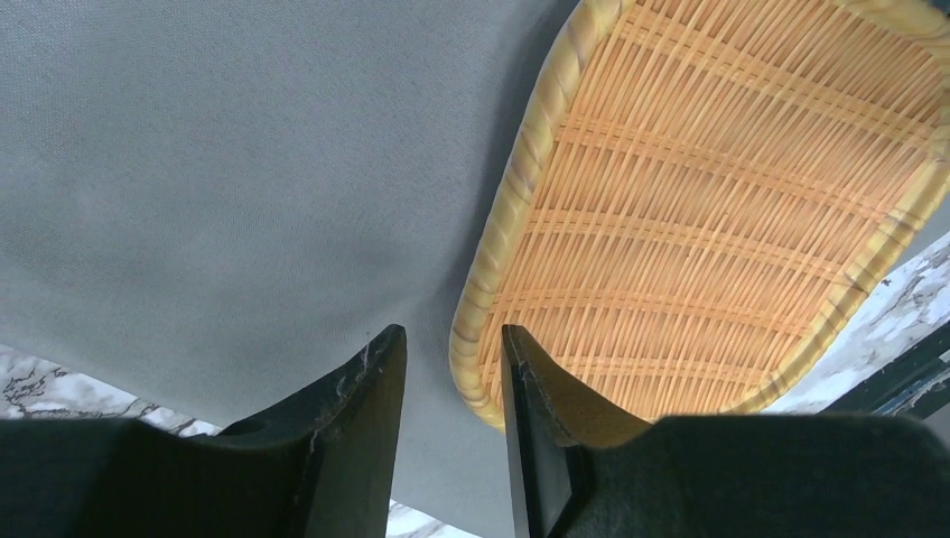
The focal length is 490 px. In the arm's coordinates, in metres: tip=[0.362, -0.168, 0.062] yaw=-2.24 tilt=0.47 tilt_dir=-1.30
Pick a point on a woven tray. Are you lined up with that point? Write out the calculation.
Woven tray: at (724, 187)
Spot straight below the gripper: (430, 279)
Gap right in the picture ≈ 0.116 m
Gap up in the picture ≈ 0.028 m
Picture right, in the arm's axes = (cos(yaw), sin(yaw)) = (cos(-2.24), sin(-2.24)) = (-0.620, -0.784)
Picture up, in the arm's axes = (-sin(yaw), cos(yaw)) = (0.784, -0.620)
Move = gap right · picture right + gap up · picture up = 0.116 · (-0.620, -0.784) + 0.028 · (0.784, -0.620) = (-0.050, -0.108) m
Goal = tip + move = (0.362, -0.168) + (-0.050, -0.108) = (0.312, -0.276) m
Length of the move = √((-0.050)² + (-0.108)²) = 0.119 m
Lined up (within 0.02 m)? 0.119 ≥ 0.02, so no
